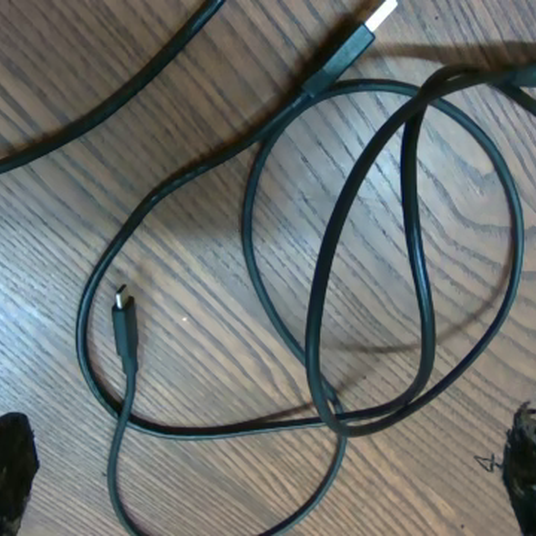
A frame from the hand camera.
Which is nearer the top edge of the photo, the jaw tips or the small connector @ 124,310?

The small connector @ 124,310 is closer to the top edge than the jaw tips.

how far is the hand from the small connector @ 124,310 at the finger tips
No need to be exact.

I'd put it at 12 centimetres.

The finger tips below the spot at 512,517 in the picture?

No.

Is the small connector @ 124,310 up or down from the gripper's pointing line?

It's down.

